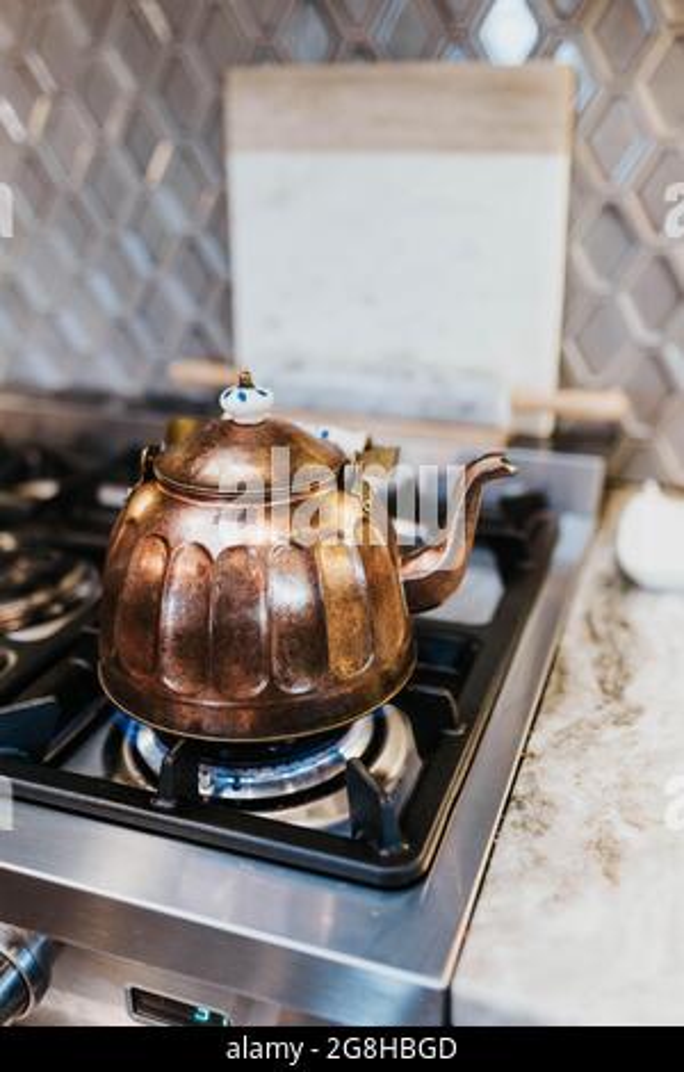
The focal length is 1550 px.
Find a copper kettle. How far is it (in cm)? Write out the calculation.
Position in the image: (265, 580)
Opposite edges: (101, 653), (511, 470)
Size in pixels = sqrt((511 - 101)^2 + (653 - 470)^2) = 449 px
True size ≈ 26.8 cm
Distance = focal length * true size / size in pixels = 1550 * 26.8 / 449 = 92.5 cm
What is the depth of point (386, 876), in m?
0.886
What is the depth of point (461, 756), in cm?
97.4
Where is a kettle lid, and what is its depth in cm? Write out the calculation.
Position in the image: (249, 450)
Opposite edges: (156, 457), (340, 450)
Size in pixels = sqrt((340 - 156)^2 + (457 - 450)^2) = 184 px
True size ≈ 11.1 cm
Distance = focal length * true size / size in pixels = 1550 * 11.1 / 184 = 93.5 cm
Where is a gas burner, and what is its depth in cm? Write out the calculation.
Position in the image: (286, 767)
Opposite edges: (121, 772), (409, 765)
Size in pixels = sqrt((409 - 121)^2 + (772 - 765)^2) = 288 px
True size ≈ 18.2 cm
Distance = focal length * true size / size in pixels = 1550 * 18.2 / 288 = 98.0 cm
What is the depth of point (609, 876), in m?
0.908
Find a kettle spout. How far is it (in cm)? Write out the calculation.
Position in the image: (457, 541)
Opposite edges: (411, 610), (498, 455)
Size in pixels = sqrt((498 - 411)^2 + (610 - 455)^2) = 178 px
True size ≈ 11.2 cm
Distance = focal length * true size / size in pixels = 1550 * 11.2 / 178 = 97.5 cm
